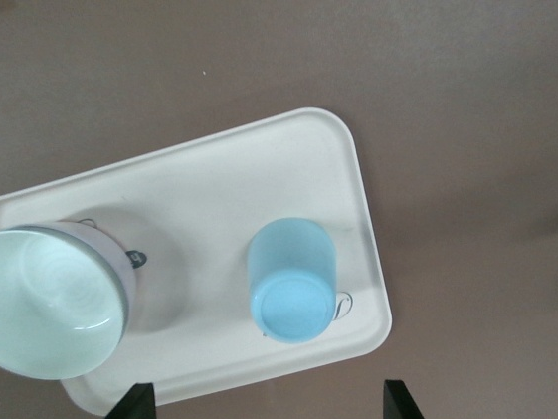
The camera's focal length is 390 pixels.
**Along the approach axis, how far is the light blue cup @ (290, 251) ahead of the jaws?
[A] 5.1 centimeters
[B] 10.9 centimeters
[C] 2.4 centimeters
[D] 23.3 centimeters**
[B] 10.9 centimeters

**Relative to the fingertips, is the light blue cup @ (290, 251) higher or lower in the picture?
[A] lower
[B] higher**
[B] higher

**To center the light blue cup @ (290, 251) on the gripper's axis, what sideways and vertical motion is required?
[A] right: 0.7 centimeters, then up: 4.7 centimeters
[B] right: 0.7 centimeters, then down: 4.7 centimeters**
[A] right: 0.7 centimeters, then up: 4.7 centimeters

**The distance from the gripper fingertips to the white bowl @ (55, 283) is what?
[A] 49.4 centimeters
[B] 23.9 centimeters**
[B] 23.9 centimeters

